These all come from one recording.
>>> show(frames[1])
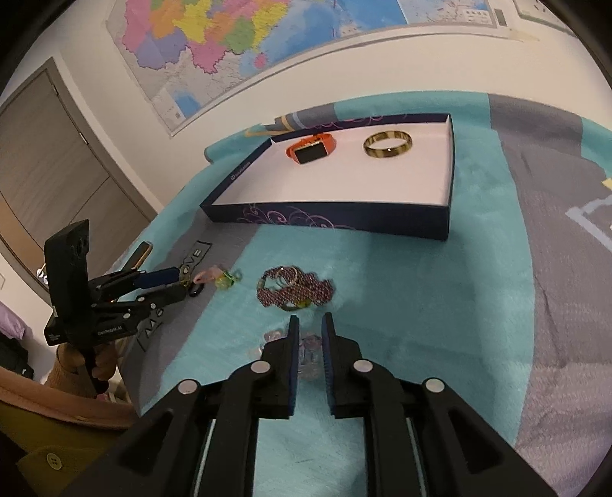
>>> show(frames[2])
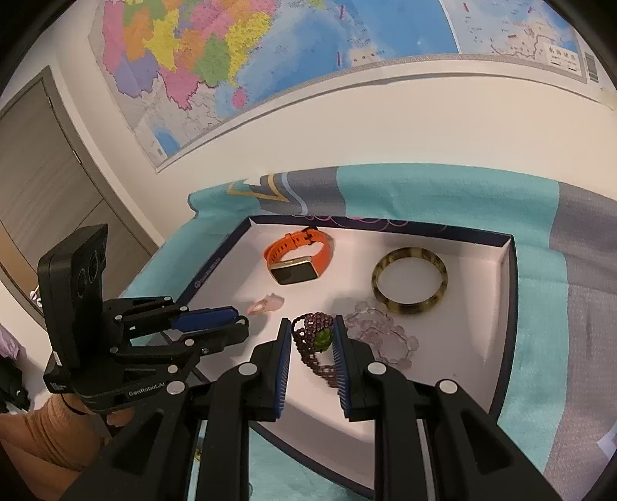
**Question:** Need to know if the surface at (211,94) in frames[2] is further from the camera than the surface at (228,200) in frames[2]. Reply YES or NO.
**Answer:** NO

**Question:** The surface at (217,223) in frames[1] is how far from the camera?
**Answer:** Maybe 0.302 metres.

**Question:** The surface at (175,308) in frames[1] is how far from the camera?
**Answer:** Close to 0.226 metres.

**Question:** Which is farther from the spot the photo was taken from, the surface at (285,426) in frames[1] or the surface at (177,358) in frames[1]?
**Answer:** The more distant is the surface at (177,358) in frames[1].

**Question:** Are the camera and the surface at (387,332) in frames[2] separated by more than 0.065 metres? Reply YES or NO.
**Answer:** YES

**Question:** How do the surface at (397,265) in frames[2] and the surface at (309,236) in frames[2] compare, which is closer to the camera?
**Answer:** The surface at (397,265) in frames[2] is nearer the lens.

